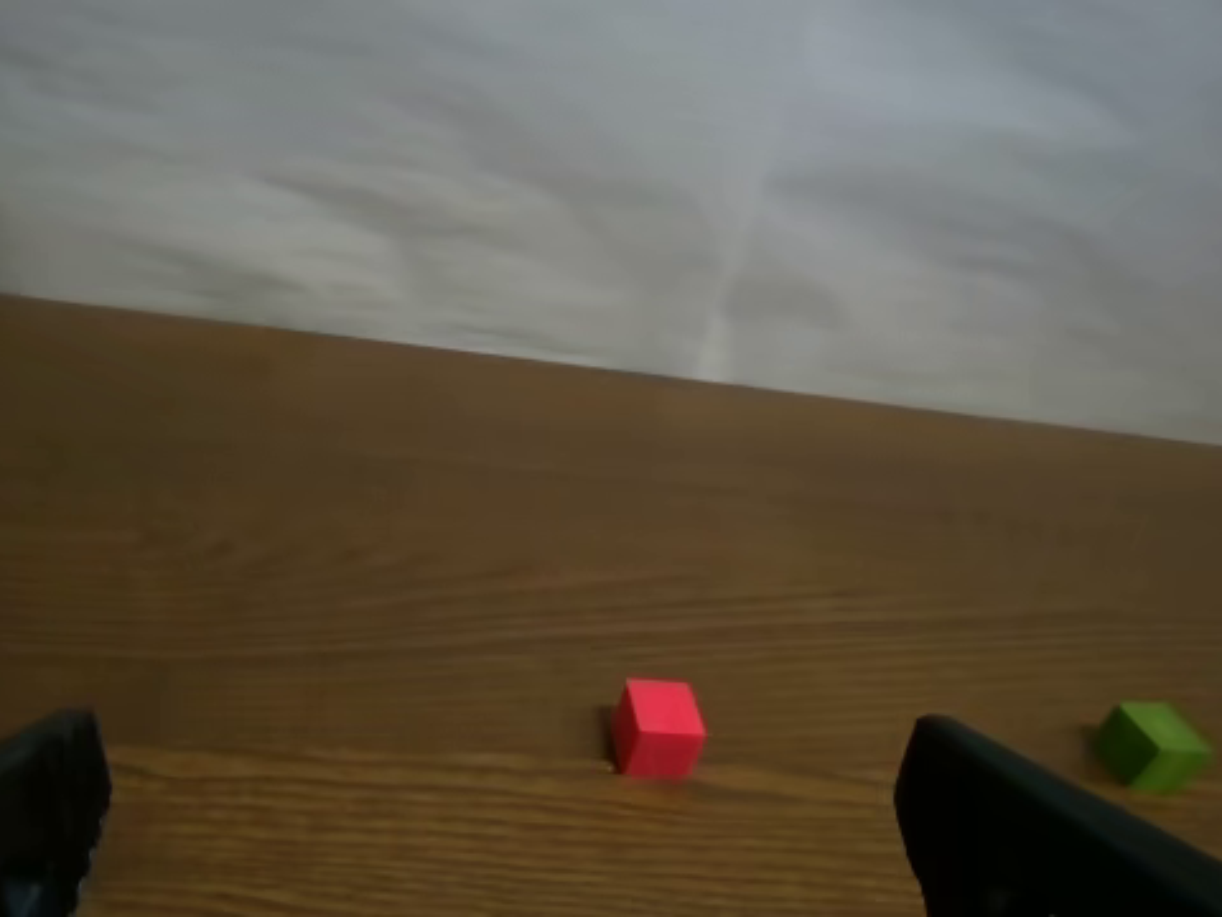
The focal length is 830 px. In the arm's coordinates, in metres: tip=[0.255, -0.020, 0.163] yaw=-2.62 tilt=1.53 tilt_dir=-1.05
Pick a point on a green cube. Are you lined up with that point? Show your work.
Green cube: at (1151, 747)
Where the gripper would land if lowered straight down: below the image
Offset right in the image ~ 0.305 m
Offset up in the image ~ 0.188 m
Image right, in the arm's axes = (cos(yaw), sin(yaw)) = (cos(-2.62), sin(-2.62)) = (-0.867, -0.498)
Image up, in the arm's axes = (-sin(yaw), cos(yaw)) = (0.498, -0.867)
Move = offset right * image right + offset up * image up = 0.305 * (-0.867, -0.498) + 0.188 * (0.498, -0.867) = (-0.171, -0.315) m
New position = tip + move = (0.255, -0.020) + (-0.171, -0.315) = (0.084, -0.335) m
Distance to move = sqrt((-0.171)**2 + (-0.315)**2) = 0.358 m
Lined up (within 0.02 m)? 0.358 >= 0.02, so no
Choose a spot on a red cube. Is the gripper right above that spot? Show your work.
Red cube: at (658, 729)
Where the gripper would land if lowered straight down: below the image
Offset right in the image ~ 0.082 m
Offset up in the image ~ 0.153 m
Image right, in the arm's axes = (cos(yaw), sin(yaw)) = (cos(-2.62), sin(-2.62)) = (-0.867, -0.498)
Image up, in the arm's axes = (-sin(yaw), cos(yaw)) = (0.498, -0.867)
Move = offset right * image right + offset up * image up = 0.082 * (-0.867, -0.498) + 0.153 * (0.498, -0.867) = (0.005, -0.173) m
New position = tip + move = (0.255, -0.020) + (0.005, -0.173) = (0.260, -0.193) m
Distance to move = sqrt(0.005**2 + (-0.173)**2) = 0.173 m
Lined up (within 0.02 m)? 0.173 >= 0.02, so no
